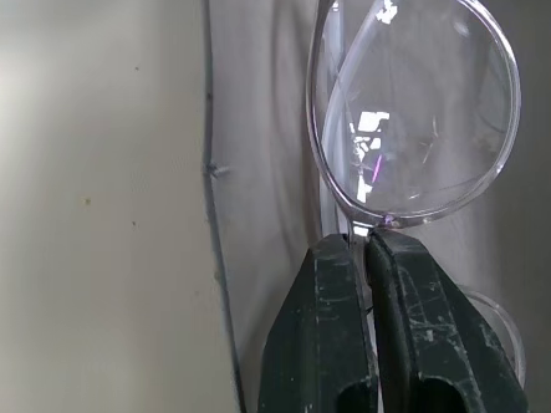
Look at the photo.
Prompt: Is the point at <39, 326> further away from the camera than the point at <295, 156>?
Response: yes

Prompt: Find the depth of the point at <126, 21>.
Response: approx. 14.4 cm

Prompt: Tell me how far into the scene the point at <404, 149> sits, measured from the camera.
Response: approx. 11.7 cm

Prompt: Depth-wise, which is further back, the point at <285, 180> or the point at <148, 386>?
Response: the point at <148, 386>

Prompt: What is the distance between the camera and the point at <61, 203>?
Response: approx. 14.9 cm

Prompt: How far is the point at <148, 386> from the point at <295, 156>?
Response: approx. 7.6 cm

